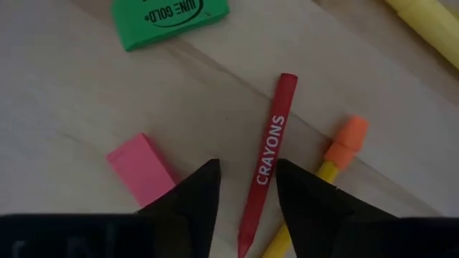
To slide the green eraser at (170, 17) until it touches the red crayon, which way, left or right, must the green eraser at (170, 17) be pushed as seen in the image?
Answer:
Right.
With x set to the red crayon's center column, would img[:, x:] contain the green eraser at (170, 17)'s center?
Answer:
No.
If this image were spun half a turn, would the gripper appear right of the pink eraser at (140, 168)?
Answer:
No.
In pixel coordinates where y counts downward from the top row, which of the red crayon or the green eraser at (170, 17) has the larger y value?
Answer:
The red crayon.
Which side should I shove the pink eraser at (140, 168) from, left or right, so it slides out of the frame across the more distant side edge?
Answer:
Left.
